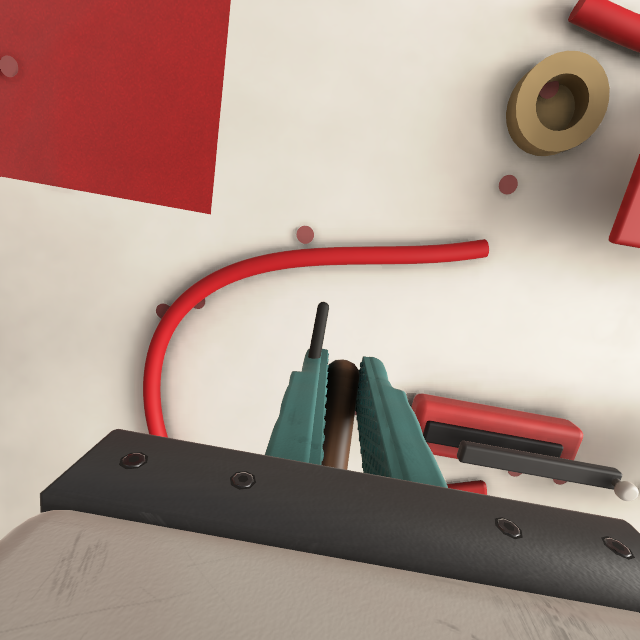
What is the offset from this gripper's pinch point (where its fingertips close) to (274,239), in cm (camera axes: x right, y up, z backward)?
(-5.3, 10.3, -13.0)

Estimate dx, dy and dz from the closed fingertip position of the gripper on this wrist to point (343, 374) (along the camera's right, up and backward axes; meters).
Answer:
(0.000, 0.002, 0.016)

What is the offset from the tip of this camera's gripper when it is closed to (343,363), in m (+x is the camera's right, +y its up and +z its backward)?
(0.000, 0.007, 0.013)

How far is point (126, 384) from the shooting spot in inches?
13.91

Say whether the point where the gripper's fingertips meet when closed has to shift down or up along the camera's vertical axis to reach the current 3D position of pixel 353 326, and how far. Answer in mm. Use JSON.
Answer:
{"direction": "up", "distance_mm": 22}

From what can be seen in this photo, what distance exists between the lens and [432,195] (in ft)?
0.979

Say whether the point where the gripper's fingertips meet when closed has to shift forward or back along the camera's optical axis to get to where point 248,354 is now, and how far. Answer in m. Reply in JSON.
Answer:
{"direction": "forward", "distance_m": 0.157}

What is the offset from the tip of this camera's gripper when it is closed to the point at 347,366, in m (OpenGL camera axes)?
(0.002, 0.005, 0.014)

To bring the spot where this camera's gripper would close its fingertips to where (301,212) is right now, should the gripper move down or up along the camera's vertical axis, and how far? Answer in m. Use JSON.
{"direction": "up", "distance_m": 0.125}

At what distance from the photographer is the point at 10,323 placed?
343 mm

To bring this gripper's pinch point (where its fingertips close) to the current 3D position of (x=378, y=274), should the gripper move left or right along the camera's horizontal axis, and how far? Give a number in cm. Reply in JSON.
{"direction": "right", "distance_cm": 4.3}

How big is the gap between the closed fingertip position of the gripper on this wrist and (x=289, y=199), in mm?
186

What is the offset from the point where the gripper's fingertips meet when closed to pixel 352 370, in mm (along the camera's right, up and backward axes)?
(5, 3, 14)

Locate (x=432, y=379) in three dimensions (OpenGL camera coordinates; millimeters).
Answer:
(112, -59, -339)

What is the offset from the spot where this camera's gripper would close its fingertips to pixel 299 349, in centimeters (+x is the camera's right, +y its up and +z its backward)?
(-3.2, -0.1, -15.4)

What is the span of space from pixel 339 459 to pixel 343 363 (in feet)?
0.147

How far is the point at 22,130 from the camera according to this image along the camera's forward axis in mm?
299

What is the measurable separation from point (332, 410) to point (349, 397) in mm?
10

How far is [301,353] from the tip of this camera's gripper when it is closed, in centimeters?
15.7
